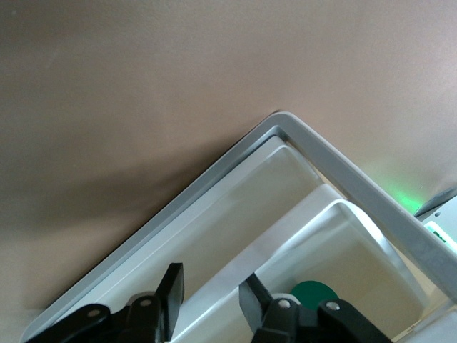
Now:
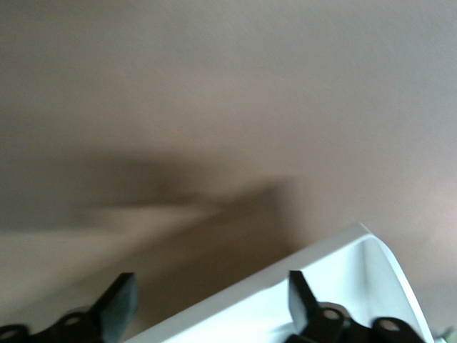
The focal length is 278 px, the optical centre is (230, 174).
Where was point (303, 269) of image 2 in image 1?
moved
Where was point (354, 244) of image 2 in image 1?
moved
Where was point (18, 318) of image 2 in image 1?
out of view
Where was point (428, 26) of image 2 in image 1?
out of view
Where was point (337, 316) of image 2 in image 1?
on the gripper
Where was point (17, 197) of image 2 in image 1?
out of view
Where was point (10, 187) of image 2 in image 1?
out of view
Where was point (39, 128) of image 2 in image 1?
out of view
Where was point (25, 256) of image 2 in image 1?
out of view
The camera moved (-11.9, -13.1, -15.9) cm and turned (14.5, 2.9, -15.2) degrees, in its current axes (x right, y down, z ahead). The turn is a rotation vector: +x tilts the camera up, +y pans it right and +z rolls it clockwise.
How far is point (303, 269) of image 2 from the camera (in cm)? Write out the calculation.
In image 1: it moved, so can't triangulate
Estimated depth ≈ 15.5 cm
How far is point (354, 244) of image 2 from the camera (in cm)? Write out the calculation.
In image 1: it moved, so can't triangulate
Estimated depth ≈ 16.1 cm
